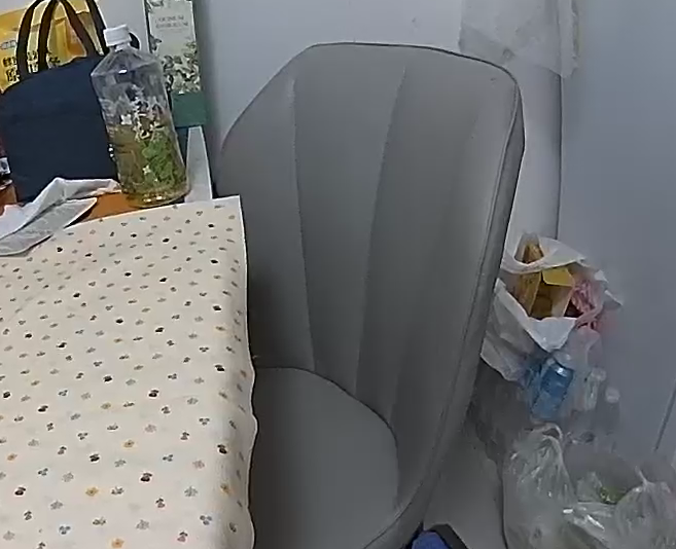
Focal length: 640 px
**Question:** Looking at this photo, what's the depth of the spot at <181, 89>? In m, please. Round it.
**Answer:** The depth is 1.06 m.

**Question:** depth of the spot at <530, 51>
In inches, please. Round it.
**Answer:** Its depth is about 46 in.

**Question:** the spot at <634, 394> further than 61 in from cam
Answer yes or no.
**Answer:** no

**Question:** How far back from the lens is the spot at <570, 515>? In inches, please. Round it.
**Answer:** Maybe 39 in.

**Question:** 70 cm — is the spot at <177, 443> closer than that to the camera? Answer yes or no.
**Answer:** yes

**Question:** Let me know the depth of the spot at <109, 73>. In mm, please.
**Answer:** Depth: 701 mm.

